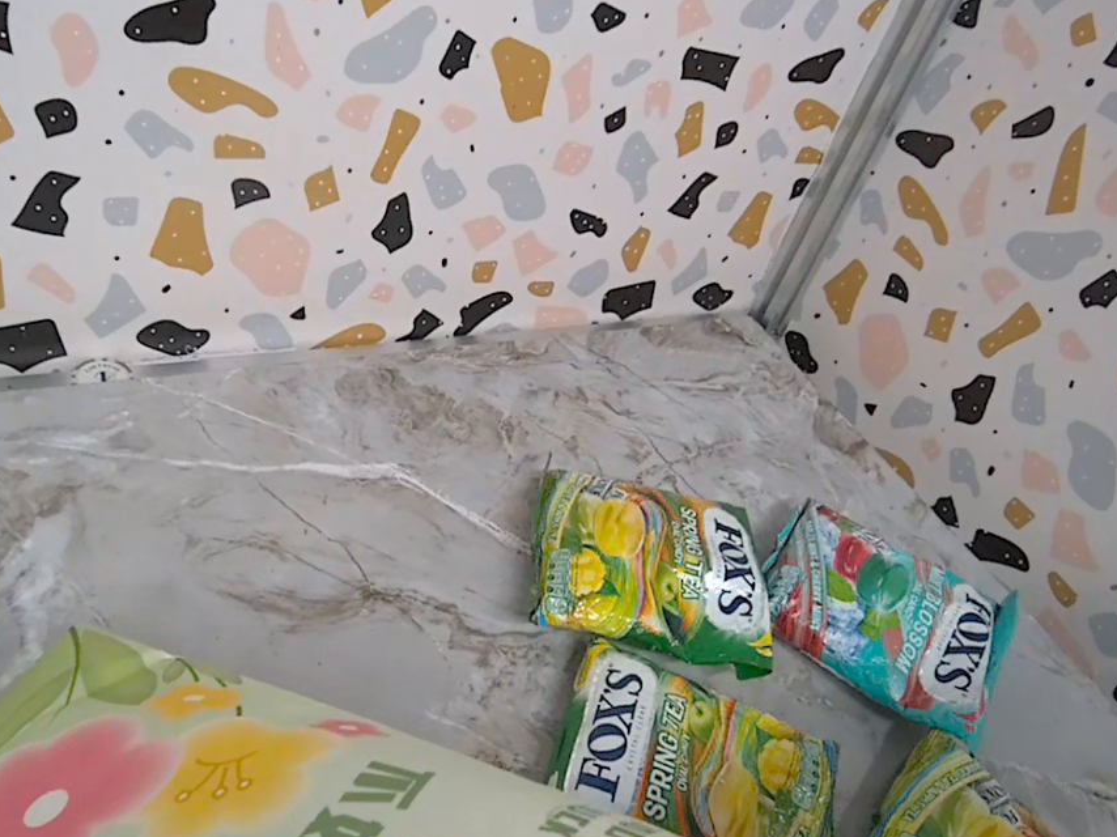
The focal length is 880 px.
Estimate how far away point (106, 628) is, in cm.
45.6
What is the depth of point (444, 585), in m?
0.526
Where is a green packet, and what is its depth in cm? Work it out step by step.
Location: (688, 760)
Edge pixels: (568, 709), (832, 824)
Apparent span = √((832 − 568)² + (824 − 709)²) = 288 px
Actual span ≈ 15.0 cm
Distance = focal length × actual span / apparent span = 880 × 15.0 / 288 = 45.8 cm
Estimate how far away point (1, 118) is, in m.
0.485
